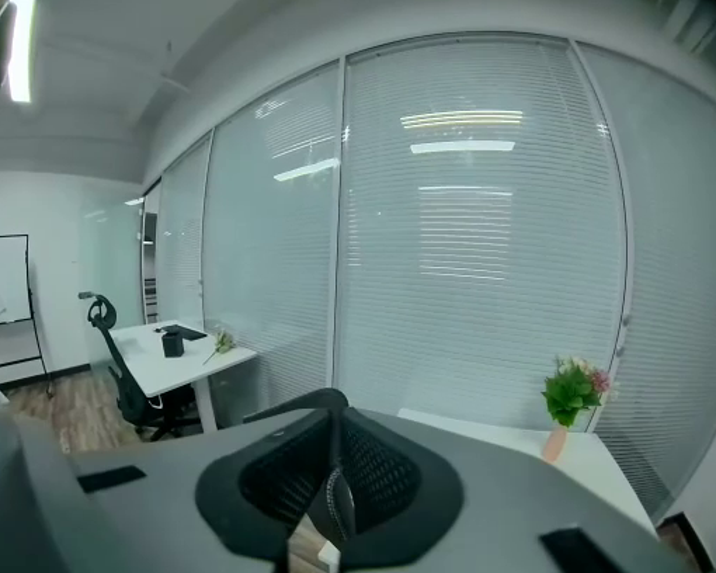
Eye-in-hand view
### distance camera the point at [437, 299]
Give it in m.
0.733

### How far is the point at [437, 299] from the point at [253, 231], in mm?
986

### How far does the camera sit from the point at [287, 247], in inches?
38.7

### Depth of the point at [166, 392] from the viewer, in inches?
36.1

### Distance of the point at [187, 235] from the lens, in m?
1.415

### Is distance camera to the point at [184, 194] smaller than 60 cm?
No.

